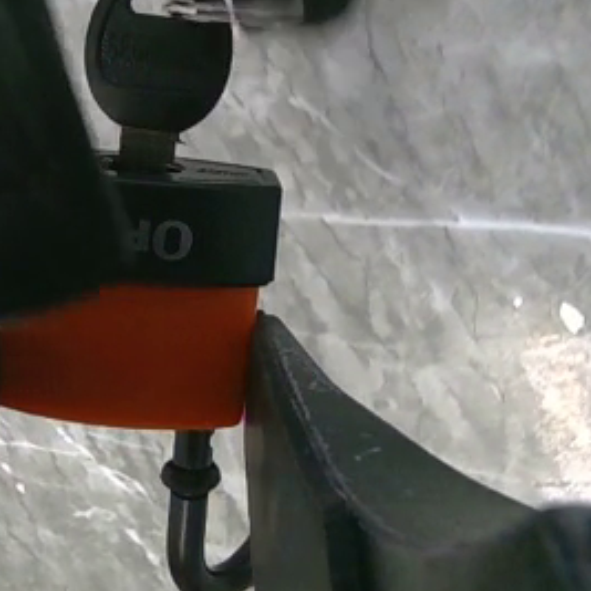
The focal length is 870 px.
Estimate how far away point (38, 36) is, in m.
0.068
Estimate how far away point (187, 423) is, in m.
0.139
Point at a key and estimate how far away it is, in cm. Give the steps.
Position in the image: (158, 69)
Opposite edges: (87, 69), (229, 69)
Apparent size = 229 − 87 = 142 px
Real size ≈ 2.2 cm
Depth = focal length × real size / apparent size = 870 × 2.2 / 142 = 13.5 cm
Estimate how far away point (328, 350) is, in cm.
29.2
